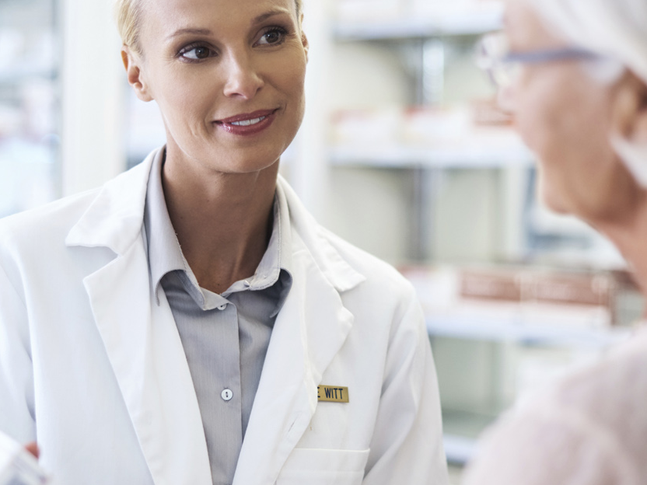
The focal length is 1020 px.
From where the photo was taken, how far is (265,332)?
58.3 inches

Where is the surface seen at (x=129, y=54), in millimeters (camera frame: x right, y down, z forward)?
(-290, -281, 1528)

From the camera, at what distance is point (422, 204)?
3890mm

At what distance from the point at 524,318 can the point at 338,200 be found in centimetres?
83

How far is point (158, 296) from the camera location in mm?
1432

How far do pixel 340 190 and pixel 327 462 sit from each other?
2.25 metres

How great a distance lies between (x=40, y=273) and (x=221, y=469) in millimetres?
366

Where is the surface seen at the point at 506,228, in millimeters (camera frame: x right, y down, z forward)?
(668, -52, 3765)

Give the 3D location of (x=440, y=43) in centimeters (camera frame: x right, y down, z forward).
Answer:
(43, -74, 382)

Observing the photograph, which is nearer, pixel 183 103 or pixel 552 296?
pixel 183 103

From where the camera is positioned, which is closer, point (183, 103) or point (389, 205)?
point (183, 103)

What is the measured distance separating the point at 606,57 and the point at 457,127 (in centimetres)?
257

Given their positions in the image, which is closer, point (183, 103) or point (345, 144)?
point (183, 103)

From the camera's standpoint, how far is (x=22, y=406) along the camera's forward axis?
1365 mm

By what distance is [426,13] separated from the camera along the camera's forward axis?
131 inches

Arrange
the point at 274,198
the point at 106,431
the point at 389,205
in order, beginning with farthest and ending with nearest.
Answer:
the point at 389,205, the point at 274,198, the point at 106,431

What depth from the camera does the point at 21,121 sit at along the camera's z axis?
3.74m

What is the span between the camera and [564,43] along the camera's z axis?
0.76 metres

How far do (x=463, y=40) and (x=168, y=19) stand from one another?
2.50m

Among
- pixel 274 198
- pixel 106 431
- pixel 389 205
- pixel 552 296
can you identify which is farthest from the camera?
pixel 389 205

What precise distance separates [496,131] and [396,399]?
1.84 metres

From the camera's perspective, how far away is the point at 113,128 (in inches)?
133

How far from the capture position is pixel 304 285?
151 centimetres
